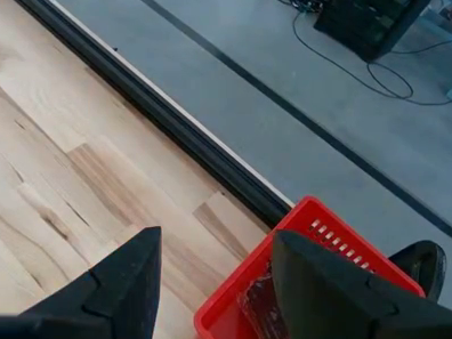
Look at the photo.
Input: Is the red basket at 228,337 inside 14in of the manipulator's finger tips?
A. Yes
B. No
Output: A
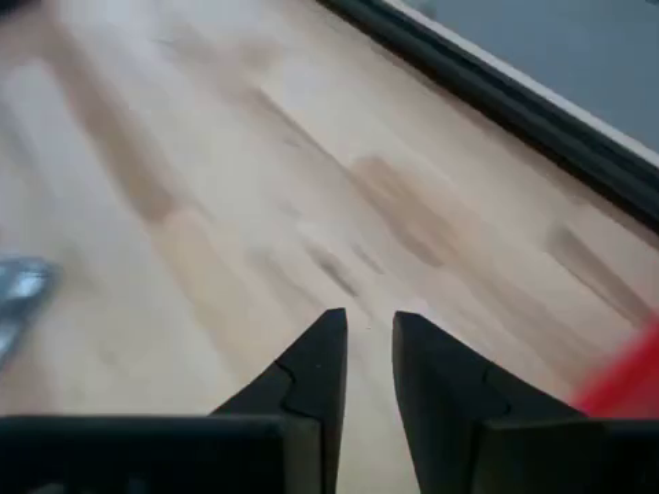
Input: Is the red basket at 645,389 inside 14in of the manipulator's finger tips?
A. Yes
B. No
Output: A
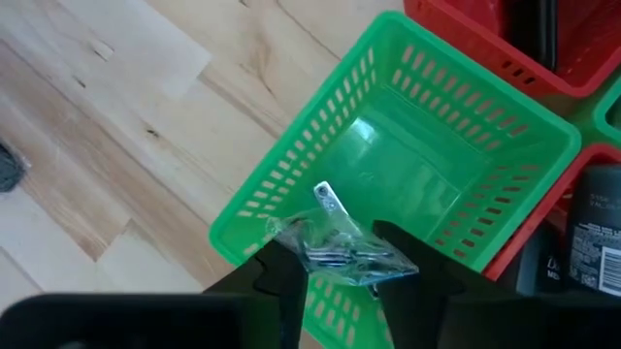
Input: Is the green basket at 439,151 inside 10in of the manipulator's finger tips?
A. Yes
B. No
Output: A
